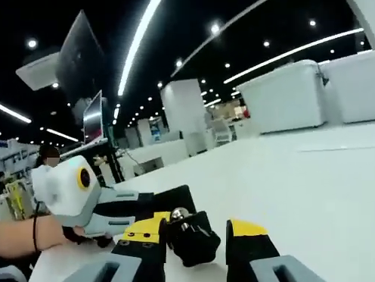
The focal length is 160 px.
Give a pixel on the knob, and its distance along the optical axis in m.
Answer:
(191, 240), 0.095 m

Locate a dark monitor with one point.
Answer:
[80,66]

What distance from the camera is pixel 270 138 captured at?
611mm

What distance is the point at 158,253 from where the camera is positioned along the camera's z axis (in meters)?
0.060

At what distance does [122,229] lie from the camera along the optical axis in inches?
5.52

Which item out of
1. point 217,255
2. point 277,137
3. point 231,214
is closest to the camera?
point 217,255

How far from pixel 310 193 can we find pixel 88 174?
0.282 m

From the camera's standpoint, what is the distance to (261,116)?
0.701 metres

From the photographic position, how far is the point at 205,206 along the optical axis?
0.243 metres

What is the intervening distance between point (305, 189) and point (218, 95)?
5073 mm

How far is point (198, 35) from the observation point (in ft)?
9.471

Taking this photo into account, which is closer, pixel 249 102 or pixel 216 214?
pixel 216 214

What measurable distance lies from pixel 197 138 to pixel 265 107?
2825 mm

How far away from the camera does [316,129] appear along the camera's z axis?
480mm

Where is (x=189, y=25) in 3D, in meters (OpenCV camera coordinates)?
(0.000, -2.272, 2.546)

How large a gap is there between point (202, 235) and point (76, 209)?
0.127m

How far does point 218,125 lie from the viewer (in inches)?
124.18

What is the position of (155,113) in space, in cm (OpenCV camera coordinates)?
(-104.6, -89.4, 506.8)

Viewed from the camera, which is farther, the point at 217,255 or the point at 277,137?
the point at 277,137
